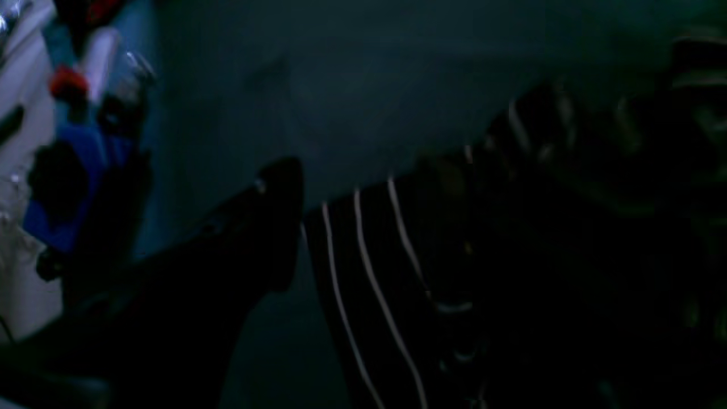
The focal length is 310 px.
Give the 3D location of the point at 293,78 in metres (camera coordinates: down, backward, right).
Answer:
(-0.117, -0.280, -0.069)

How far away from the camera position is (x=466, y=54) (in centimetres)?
23.1

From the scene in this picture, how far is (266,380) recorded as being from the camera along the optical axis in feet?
0.755

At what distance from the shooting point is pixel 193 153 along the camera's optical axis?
300mm

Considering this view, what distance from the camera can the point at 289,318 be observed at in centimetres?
23.4

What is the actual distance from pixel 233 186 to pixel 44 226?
186mm

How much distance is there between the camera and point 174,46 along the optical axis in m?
0.345

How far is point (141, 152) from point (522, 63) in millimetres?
371

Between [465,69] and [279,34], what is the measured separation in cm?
18.3

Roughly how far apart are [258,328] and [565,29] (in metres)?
0.312

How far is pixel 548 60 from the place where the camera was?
0.210 metres

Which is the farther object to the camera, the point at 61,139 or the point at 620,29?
the point at 61,139

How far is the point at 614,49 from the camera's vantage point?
19.6 cm

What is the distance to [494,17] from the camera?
0.230 meters

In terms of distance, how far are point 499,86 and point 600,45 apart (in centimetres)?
6.5

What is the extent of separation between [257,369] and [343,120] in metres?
0.206

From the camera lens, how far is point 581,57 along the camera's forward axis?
0.663ft

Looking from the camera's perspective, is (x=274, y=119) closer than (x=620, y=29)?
No

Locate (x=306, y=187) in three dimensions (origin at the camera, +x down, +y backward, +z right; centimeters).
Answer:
(-1.7, -25.1, -5.1)

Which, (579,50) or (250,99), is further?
(250,99)

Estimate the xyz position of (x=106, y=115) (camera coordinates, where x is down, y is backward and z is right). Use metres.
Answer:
(-0.100, -0.328, -0.283)
